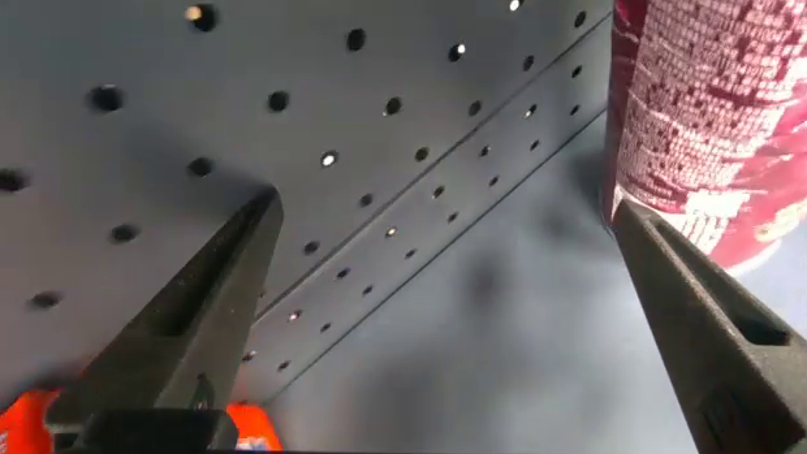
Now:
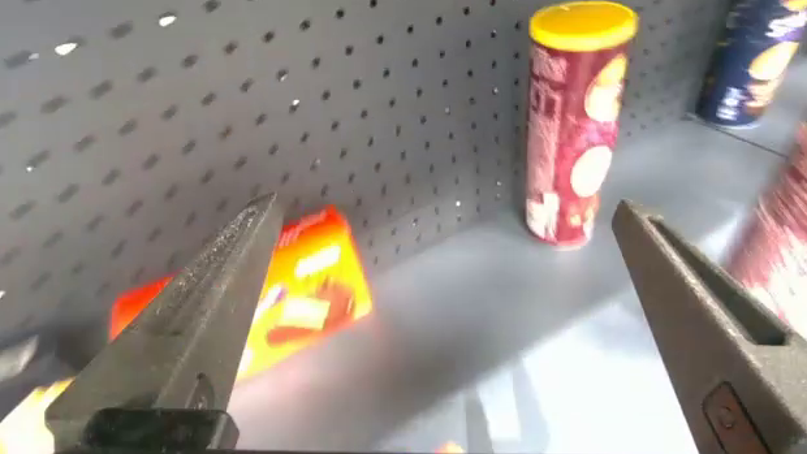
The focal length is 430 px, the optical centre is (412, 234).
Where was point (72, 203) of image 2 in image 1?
out of view
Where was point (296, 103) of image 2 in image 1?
out of view
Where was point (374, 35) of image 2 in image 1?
out of view
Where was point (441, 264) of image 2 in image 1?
[440, 327]
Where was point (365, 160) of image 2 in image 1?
[45, 227]
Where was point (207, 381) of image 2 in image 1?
on the gripper
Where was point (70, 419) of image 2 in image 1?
on the gripper
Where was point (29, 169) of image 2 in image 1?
out of view
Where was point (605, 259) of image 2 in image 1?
out of view
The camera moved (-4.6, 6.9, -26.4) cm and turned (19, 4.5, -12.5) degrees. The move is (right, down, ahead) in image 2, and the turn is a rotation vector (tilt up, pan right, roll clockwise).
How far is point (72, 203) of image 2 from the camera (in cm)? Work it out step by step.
Same point in image 1: out of view, so can't triangulate
Depth ≈ 25.7 cm
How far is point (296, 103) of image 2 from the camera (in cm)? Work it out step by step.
Same point in image 1: out of view, so can't triangulate
Depth ≈ 29.4 cm
